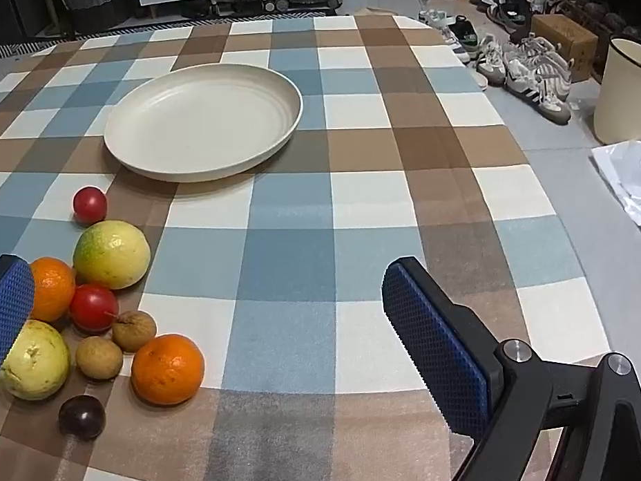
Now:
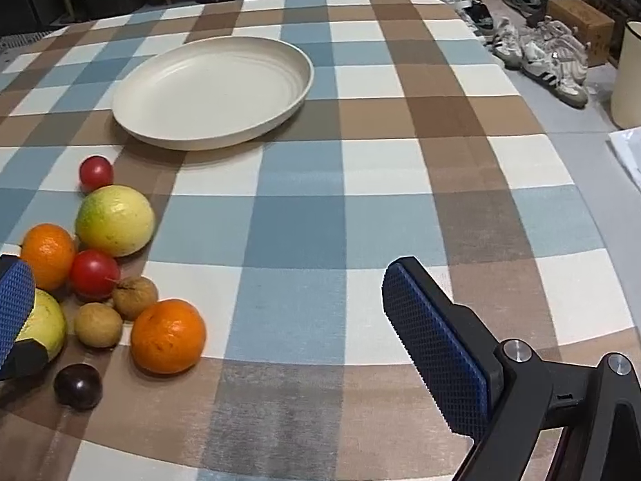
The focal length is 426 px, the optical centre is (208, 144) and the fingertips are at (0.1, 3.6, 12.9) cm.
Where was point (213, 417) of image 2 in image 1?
[213, 444]
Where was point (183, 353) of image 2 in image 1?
[184, 387]
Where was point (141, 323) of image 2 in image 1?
[142, 357]
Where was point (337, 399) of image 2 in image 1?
[329, 425]
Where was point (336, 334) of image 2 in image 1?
[327, 364]
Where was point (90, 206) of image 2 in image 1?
[89, 241]
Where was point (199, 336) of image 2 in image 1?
[198, 370]
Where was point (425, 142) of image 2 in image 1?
[411, 174]
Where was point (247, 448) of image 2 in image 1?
[246, 472]
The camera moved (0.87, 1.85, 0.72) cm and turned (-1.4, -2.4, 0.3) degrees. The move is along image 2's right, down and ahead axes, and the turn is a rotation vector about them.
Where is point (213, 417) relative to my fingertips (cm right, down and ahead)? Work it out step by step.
Same point in image 1: (213, 444)
Lens distortion: significant, but it mostly cancels in the depth
Corrected for the turn = (213, 444) rotated by (1.4, 2.4, -0.3) degrees = (232, 429)
Shift in x = 232 - 213 = 19 px
Pixels from centre = 232 - 208 = 24 px
Depth = (focal length * move right - pixels from centre * move ahead) / shift = (426 * 0.87 - 24 * 0.72) / 19 = (370.62 - 17.28) / 19 = 353.34 / 19 = 18.6 cm
Right of the camera ≈ 0.3 cm
Down from the camera ≈ 14.0 cm
Offset = (right, down, depth) - fingertips = (0.3, 14.0, 18.6) - (0.1, 3.6, 12.9) = (0.2, 10.4, 5.7) cm
Would closing now pinch that exact spot? no
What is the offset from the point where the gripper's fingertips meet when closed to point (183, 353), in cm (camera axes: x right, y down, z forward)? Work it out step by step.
Same point in image 1: (184, 387)
Lens distortion: significant, but it mostly cancels in the depth
Corrected for the turn = (184, 387) rotated by (1.4, 2.4, -0.3) degrees = (203, 373)
Shift in x = 203 - 183 = 20 px
Pixels from centre = 203 - 208 = -5 px
Depth = (focal length * move right - pixels from centre * move ahead) / shift = (426 * 0.87 - (-5) * 0.72) / 20 = (370.62 - (-3.6)) / 20 = 374.22 / 20 = 18.7 cm
Right of the camera ≈ -1.2 cm
Down from the camera ≈ 10.0 cm
Offset = (right, down, depth) - fingertips = (-1.2, 10.0, 18.7) - (0.1, 3.6, 12.9) = (-1.3, 6.4, 5.8) cm
Would closing now pinch that exact spot? no
